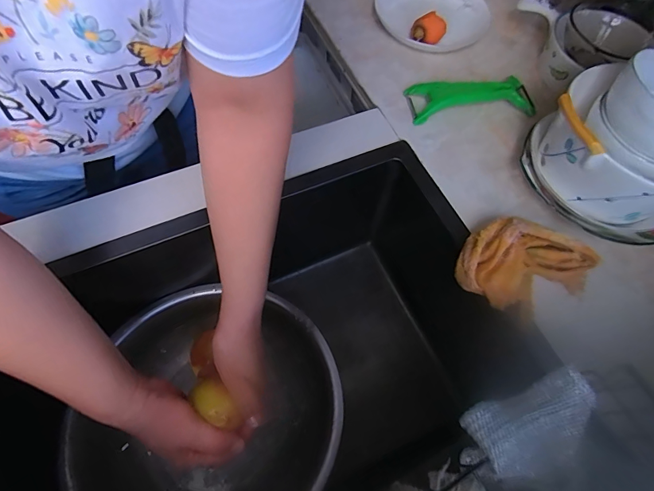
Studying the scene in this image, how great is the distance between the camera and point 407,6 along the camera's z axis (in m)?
0.609

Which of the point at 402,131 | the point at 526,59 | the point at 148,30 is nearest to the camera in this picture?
the point at 148,30

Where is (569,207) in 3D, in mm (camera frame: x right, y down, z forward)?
(277, -43, 425)

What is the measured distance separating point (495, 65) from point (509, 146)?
156mm

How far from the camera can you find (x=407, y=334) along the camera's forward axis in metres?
0.579

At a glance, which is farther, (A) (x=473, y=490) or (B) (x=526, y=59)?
(B) (x=526, y=59)

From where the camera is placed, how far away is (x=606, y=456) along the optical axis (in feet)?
0.906

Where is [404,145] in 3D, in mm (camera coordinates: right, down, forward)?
(103, -133, 496)

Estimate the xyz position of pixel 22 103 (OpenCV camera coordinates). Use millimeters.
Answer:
(-187, -87, 229)

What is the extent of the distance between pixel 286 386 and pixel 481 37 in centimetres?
61.5

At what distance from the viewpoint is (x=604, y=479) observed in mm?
272

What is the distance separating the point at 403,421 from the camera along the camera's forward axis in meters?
0.522

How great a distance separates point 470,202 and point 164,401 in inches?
15.97

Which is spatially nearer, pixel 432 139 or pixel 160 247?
pixel 432 139

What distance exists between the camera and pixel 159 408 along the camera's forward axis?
352mm

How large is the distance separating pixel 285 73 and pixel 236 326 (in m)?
0.240

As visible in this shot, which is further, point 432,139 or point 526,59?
point 526,59

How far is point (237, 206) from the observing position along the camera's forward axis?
348 millimetres

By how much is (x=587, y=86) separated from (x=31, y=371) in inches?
24.49

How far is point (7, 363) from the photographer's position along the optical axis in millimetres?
295

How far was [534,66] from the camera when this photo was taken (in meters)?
0.559

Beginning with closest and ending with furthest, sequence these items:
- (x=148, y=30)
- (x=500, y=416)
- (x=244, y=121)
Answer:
(x=148, y=30) < (x=500, y=416) < (x=244, y=121)

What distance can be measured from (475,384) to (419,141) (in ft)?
1.113
